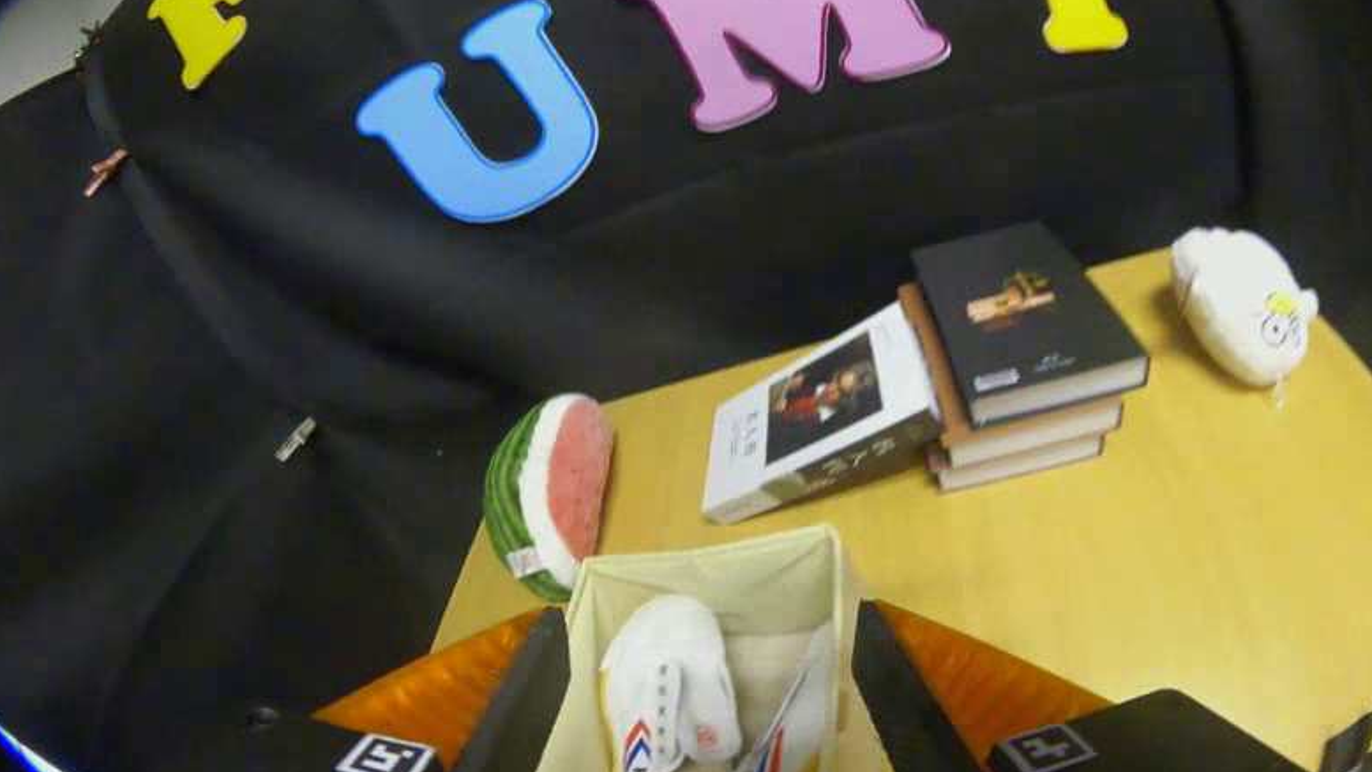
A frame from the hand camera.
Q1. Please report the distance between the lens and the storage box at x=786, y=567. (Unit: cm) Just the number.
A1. 37.1

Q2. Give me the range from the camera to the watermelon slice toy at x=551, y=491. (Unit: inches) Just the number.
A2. 23.5

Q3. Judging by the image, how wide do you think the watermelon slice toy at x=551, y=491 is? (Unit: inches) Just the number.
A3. 5.3

